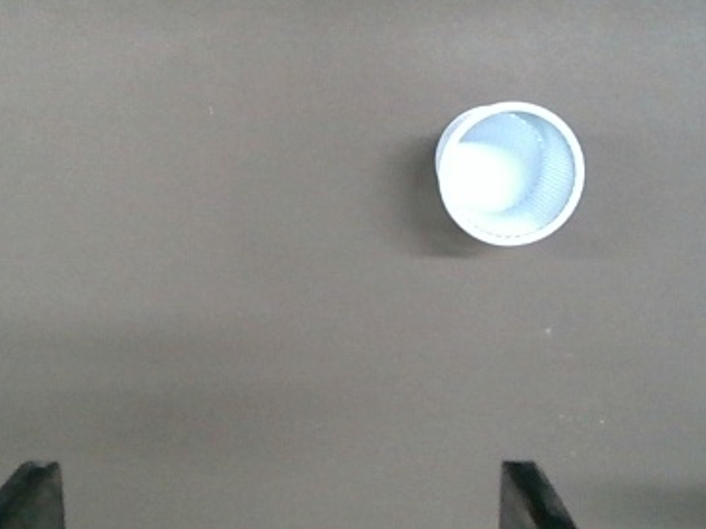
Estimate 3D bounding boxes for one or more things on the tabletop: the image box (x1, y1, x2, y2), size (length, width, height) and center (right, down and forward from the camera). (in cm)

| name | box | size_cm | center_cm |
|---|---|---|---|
| white cup | [436, 102, 584, 245] | [8.9, 8.8, 9.1] | [10.2, -6.6, 52.3] |

